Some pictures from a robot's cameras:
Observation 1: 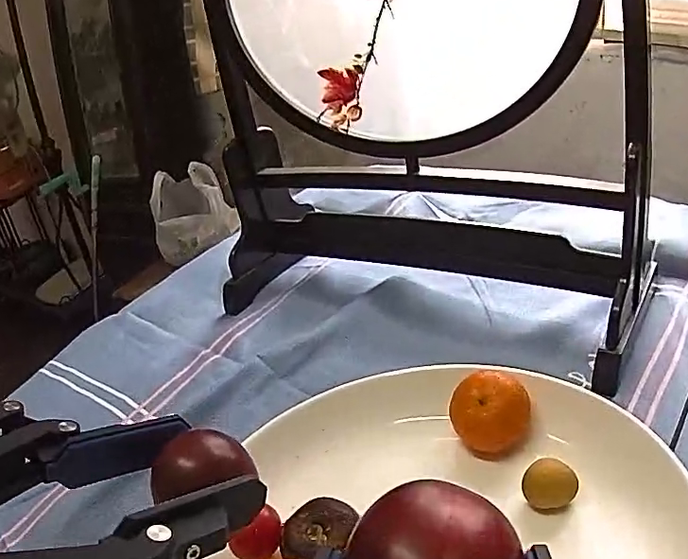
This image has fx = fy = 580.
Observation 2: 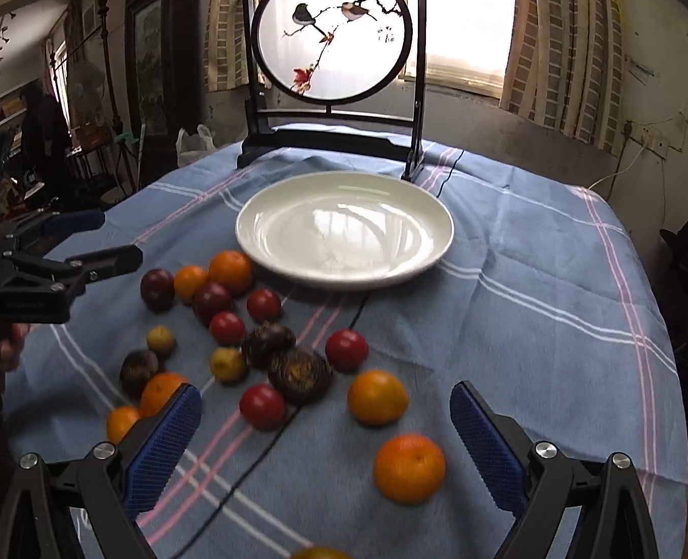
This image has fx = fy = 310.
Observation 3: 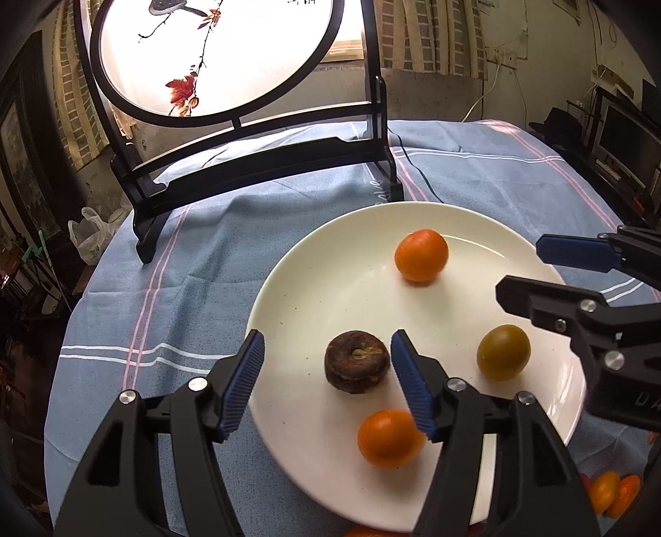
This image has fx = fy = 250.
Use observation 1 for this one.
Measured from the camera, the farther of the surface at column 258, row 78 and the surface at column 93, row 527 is the surface at column 258, row 78.
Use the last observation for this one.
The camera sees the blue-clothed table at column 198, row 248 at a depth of 27 centimeters.
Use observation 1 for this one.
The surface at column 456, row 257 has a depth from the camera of 45 centimeters.
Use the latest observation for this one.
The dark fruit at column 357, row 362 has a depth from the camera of 14 centimeters.
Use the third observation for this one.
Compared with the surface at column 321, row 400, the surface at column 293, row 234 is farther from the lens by 12 centimeters.
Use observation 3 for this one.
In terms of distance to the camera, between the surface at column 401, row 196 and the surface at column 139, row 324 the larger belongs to the surface at column 401, row 196.
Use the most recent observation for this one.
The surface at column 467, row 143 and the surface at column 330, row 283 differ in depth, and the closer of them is the surface at column 330, row 283.
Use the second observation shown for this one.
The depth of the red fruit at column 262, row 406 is 18 centimeters.
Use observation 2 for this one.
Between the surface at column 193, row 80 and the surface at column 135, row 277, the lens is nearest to the surface at column 135, row 277.
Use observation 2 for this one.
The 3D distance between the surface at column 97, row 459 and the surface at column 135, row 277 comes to 32 centimeters.
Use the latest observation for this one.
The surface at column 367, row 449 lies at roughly 11 centimeters from the camera.
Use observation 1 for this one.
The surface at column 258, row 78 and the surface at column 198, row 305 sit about 22 centimeters from each other.
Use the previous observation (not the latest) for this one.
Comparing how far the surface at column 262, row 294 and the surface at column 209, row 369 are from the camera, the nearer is the surface at column 209, row 369.
